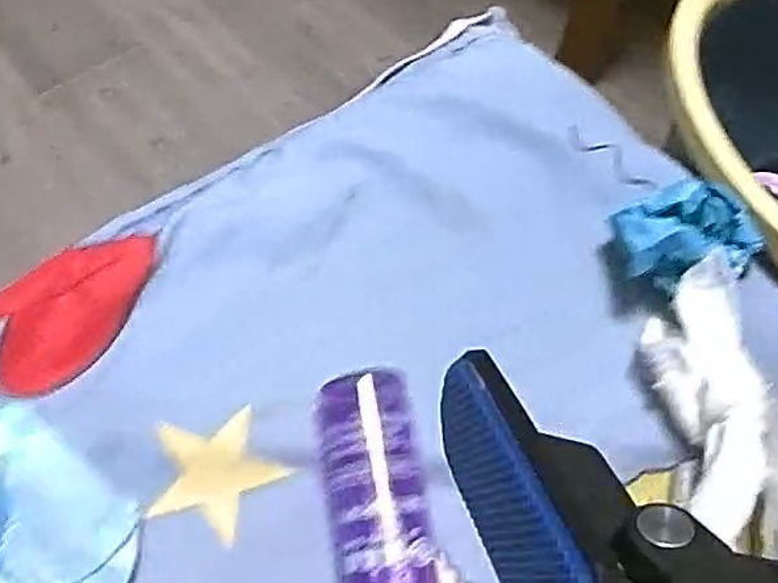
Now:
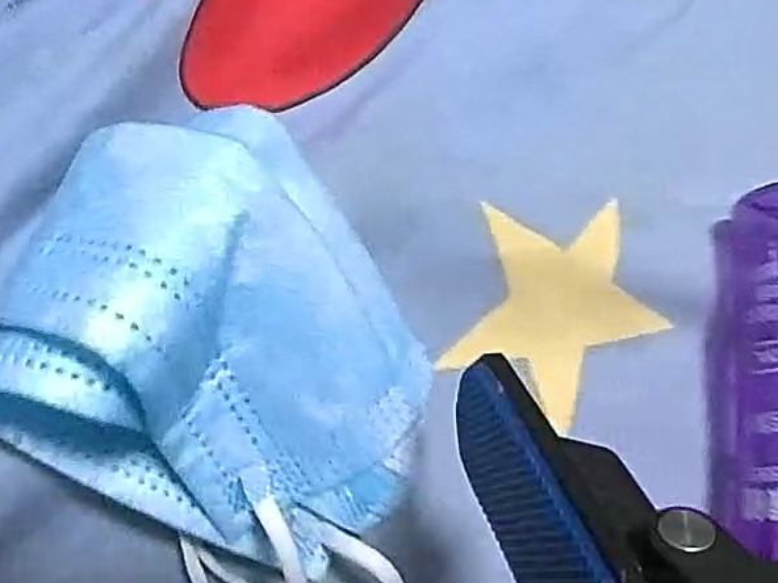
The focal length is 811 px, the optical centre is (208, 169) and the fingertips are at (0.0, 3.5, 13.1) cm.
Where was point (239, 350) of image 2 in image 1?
[19, 513]
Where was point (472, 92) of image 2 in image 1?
[162, 362]
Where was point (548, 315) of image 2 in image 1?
[211, 478]
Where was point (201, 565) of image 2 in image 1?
out of view
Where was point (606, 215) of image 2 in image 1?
[240, 417]
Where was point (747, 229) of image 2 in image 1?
[327, 406]
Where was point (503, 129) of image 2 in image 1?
[182, 378]
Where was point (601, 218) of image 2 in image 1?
[235, 419]
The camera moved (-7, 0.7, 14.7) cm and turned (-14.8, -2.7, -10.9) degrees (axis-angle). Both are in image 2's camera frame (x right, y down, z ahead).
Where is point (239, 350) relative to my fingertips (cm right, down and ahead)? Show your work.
In image 1: (19, 513)
Lens distortion: too large to triangulate
Depth ≈ 12.6 cm
Right of the camera = (x - centre x) × depth / focal length = (239 - 208) × 12.6 / 811 = 0.5 cm
Down from the camera = (y - centre y) × depth / focal length = (350 - 169) × 12.6 / 811 = 2.8 cm
From the fingertips = (right, down, depth) - fingertips = (0.5, 2.8, 12.6) - (0.0, 3.5, 13.1) = (0.5, -0.7, -0.5) cm
Between the fingers? yes
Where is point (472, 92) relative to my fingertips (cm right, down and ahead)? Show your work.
In image 1: (162, 362)
Lens distortion: small
Without the rotation = (162, 362) rotated by (14.8, 2.7, 10.9) degrees = (186, 142)
Parallax in x = 186 - 472 = -286 px
Pixels from centre = 186 - 208 = -22 px
Depth = (focal length × move right - pixels from centre × move ahead) / parallax = (811 × (-7) - (-22) × 14.7) / (-286) = (-5677 - (-323.4)) / (-286) = -5353.6 / (-286) = 18.7 cm
Right of the camera ≈ 6.3 cm
Down from the camera ≈ -1.8 cm
From the fingertips = (right, down, depth) - fingertips = (6.3, -1.8, 18.7) - (0.0, 3.5, 13.1) = (6.3, -5.3, 5.6) cm
Between the fingers? no
